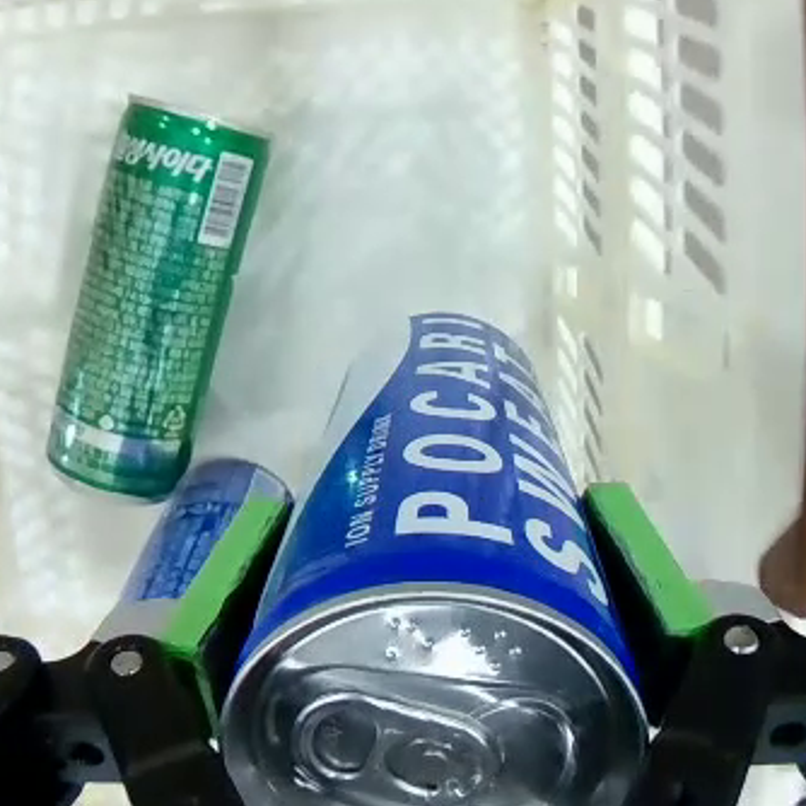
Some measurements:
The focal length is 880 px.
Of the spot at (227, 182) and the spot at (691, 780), the spot at (227, 182) is lower.
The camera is 32.2cm above the table.
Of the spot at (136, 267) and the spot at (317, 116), the spot at (317, 116) is lower.
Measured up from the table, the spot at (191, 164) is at 5.0cm.
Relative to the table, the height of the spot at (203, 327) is 4.1cm.
